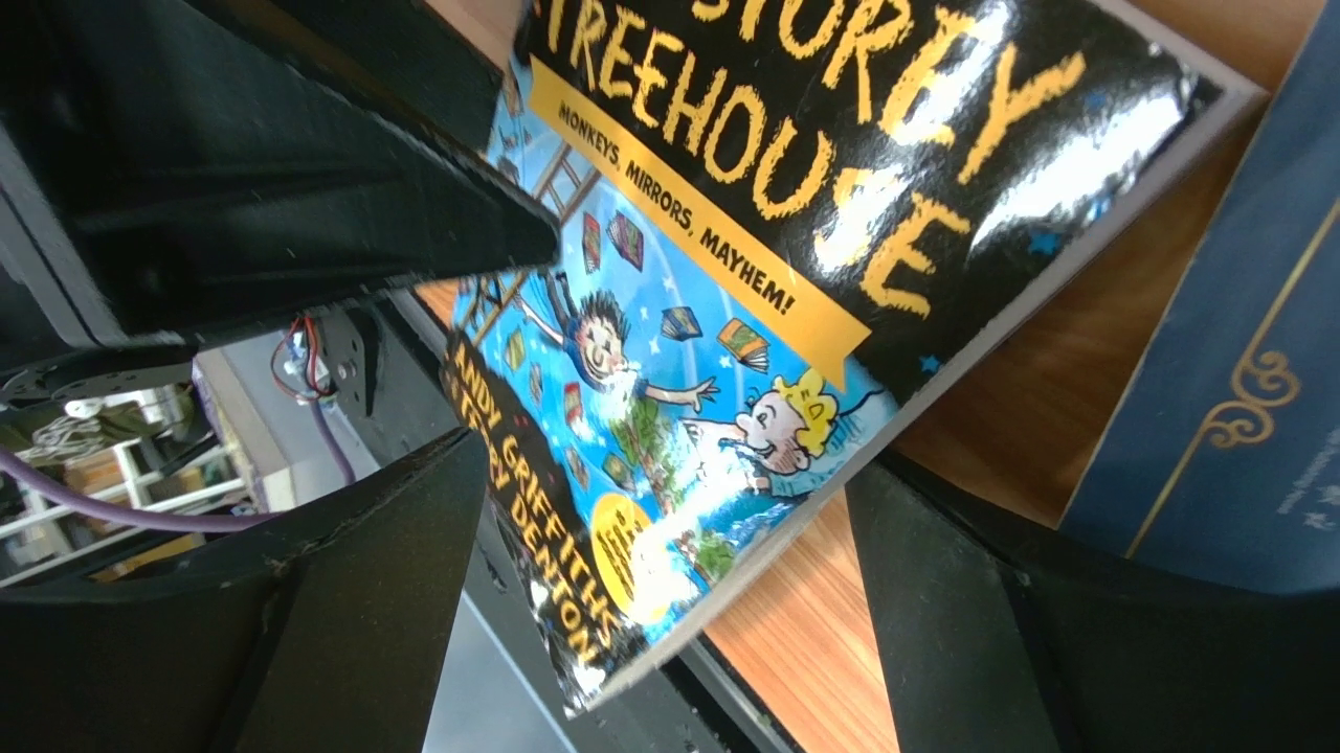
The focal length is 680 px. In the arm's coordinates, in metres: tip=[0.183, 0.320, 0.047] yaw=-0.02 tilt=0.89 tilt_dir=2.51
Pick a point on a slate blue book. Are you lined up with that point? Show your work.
Slate blue book: pixel (1207, 495)
Spot straight below the gripper: (658, 451)
Offset right in the image ≈ 0.092 m
Offset up in the image ≈ 0.026 m, ignoring height (the point only appears below the landing spot because of the viewpoint)
Image right, in the arm's axes = (cos(yaw), sin(yaw)) = (cos(-0.02), sin(-0.02)) = (1.000, -0.020)
Image up, in the arm's axes = (-sin(yaw), cos(yaw)) = (0.020, 1.000)
Move = offset right · image right + offset up · image up = 0.092 · (1.000, -0.020) + 0.026 · (0.020, 1.000) = (0.093, 0.024) m
New position = tip + move = (0.183, 0.320) + (0.093, 0.024) = (0.276, 0.344) m
Length of the move = √(0.093² + 0.024²) = 0.096 m
Lined up (within 0.02 m)? 0.096 ≥ 0.02, so no
